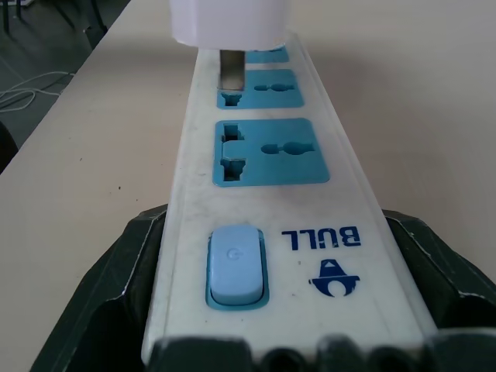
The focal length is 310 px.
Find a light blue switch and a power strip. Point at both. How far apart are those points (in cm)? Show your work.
Light blue switch: pixel (234, 263), depth ~ 6.5 cm
Power strip: pixel (267, 193), depth ~ 7.7 cm
Difference in the image plane ~ 1.7 cm
Depth difference = 7.7 - 6.5 = 1.2 cm
Distance = sqrt(difference in the image plane**2 + depth difference**2) = sqrt(1.7**2 + 1.2**2) = 2.1 cm
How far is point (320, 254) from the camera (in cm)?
6.7
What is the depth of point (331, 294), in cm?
6.1
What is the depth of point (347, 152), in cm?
9.0
